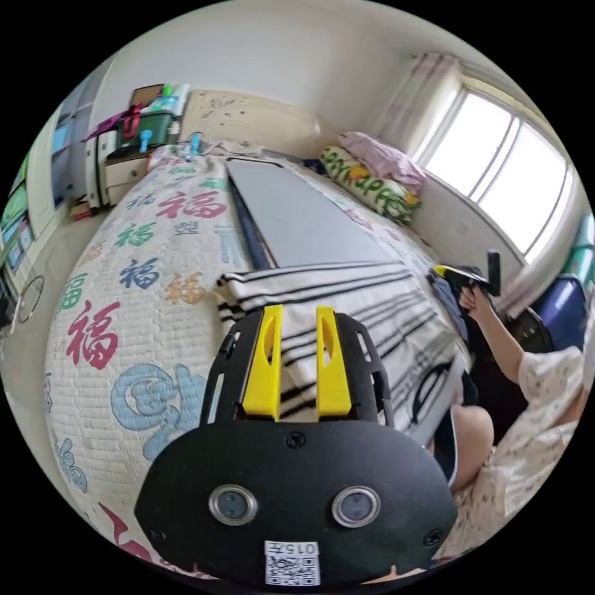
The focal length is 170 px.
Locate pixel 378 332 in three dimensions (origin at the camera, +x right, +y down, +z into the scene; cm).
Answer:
(18.6, 6.8, 37.8)

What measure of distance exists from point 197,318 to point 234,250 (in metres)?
0.217

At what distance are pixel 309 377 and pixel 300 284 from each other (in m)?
0.196

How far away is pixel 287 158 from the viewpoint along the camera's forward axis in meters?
1.818

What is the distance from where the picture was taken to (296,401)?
0.255 metres

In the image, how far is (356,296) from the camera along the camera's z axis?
0.426 metres

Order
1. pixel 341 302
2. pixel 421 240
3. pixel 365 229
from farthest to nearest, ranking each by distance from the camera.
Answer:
pixel 421 240
pixel 365 229
pixel 341 302

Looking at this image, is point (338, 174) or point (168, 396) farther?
point (338, 174)

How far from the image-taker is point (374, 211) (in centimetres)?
147.2

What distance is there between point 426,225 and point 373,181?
2.768ft

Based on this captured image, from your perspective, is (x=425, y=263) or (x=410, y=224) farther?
(x=410, y=224)

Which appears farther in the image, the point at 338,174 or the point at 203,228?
the point at 338,174

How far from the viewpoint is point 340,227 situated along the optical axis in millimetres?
718

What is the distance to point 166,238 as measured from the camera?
0.379 metres

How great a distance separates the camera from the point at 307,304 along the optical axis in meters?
0.354

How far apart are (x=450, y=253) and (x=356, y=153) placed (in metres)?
1.496

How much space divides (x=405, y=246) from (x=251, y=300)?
120.2 centimetres

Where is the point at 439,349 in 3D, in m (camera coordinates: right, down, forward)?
(0.442, 0.143, 0.428)

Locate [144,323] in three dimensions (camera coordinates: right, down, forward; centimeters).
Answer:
(-28.3, 3.8, 24.3)

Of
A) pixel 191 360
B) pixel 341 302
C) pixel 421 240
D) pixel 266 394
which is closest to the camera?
pixel 266 394

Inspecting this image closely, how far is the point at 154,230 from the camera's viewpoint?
0.385 m

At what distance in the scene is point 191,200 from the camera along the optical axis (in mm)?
543

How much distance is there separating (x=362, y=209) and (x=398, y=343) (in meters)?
1.317
